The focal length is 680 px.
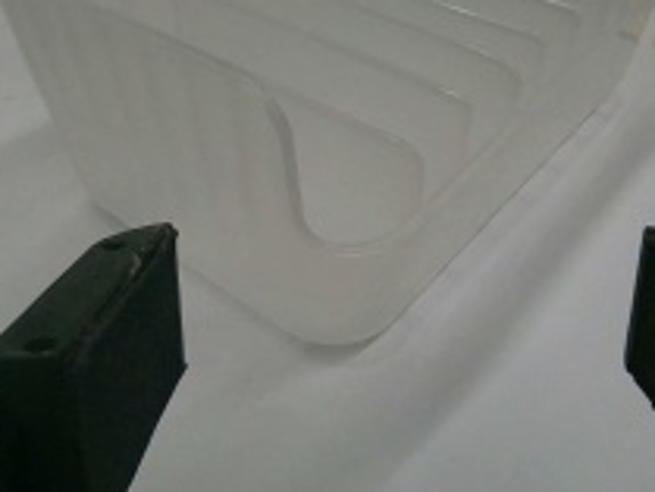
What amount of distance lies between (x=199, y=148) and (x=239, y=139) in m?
0.018

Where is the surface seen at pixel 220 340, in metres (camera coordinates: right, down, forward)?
(-0.032, 0.028, 0.207)

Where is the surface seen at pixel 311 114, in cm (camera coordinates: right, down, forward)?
(-0.4, -3.7, 19.1)

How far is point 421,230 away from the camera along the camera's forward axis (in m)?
0.181

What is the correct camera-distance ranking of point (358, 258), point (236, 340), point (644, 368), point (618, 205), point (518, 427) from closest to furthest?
point (644, 368)
point (358, 258)
point (518, 427)
point (236, 340)
point (618, 205)

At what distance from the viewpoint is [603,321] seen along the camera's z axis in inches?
8.36

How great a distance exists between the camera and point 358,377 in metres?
0.198

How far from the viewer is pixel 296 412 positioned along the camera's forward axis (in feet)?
0.621

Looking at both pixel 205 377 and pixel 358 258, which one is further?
pixel 205 377

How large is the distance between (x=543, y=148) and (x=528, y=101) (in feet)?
0.159

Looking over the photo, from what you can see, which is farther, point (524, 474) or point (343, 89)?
point (343, 89)

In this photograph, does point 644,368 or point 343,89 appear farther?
point 343,89

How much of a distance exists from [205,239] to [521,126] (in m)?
0.104

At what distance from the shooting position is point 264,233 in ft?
0.574

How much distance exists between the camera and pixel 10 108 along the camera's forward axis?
0.296 m

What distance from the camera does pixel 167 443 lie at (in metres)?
0.183

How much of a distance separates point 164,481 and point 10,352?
118 millimetres

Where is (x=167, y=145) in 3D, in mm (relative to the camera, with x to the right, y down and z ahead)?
(-42, -27, 181)

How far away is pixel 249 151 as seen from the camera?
0.157m

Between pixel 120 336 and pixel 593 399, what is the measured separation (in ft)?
0.506

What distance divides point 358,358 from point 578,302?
0.075 m

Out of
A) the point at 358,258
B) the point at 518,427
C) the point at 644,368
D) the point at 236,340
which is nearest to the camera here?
the point at 644,368

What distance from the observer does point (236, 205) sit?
175mm
